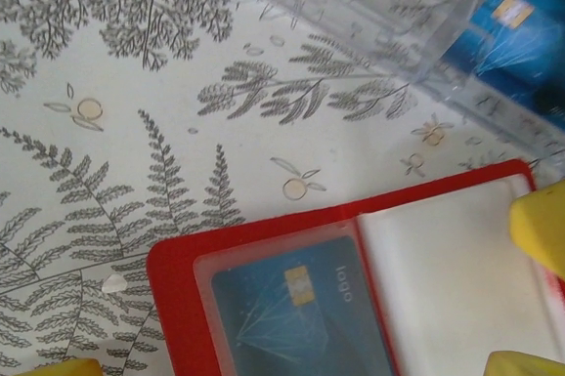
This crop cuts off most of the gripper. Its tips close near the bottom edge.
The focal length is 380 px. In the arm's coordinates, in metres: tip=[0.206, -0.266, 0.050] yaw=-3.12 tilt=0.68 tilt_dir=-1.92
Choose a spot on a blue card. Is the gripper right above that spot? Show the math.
Blue card: pixel (313, 371)
Spot straight below the gripper: (279, 365)
Offset right in the image ≈ 0.011 m
Offset up in the image ≈ -0.002 m
Image right, in the arm's axes = (cos(yaw), sin(yaw)) = (cos(-3.12), sin(-3.12)) = (-1.000, -0.022)
Image up, in the arm's axes = (-sin(yaw), cos(yaw)) = (0.022, -1.000)
Move = offset right × image right + offset up × image up = 0.011 × (-1.000, -0.022) + (-0.002) × (0.022, -1.000) = (-0.011, 0.002) m
New position = tip + move = (0.206, -0.266) + (-0.011, 0.002) = (0.195, -0.264) m
Distance to move = √((-0.011)² + 0.002²) = 0.011 m
Lined up (within 0.02 m)? 0.011 < 0.02, so yes
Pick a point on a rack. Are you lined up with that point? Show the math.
Rack: pixel (429, 50)
Spot straight below the gripper: (279, 365)
Offset right in the image ≈ 0.072 m
Offset up in the image ≈ 0.122 m
Image right, in the arm's axes = (cos(yaw), sin(yaw)) = (cos(-3.12), sin(-3.12)) = (-1.000, -0.022)
Image up, in the arm's axes = (-sin(yaw), cos(yaw)) = (0.022, -1.000)
Move = offset right × image right + offset up × image up = 0.072 × (-1.000, -0.022) + 0.122 × (0.022, -1.000) = (-0.069, -0.124) m
New position = tip + move = (0.206, -0.266) + (-0.069, -0.124) = (0.137, -0.390) m
Distance to move = √((-0.069)² + (-0.124)²) = 0.142 m
Lined up (within 0.02 m)? 0.142 ≥ 0.02, so no
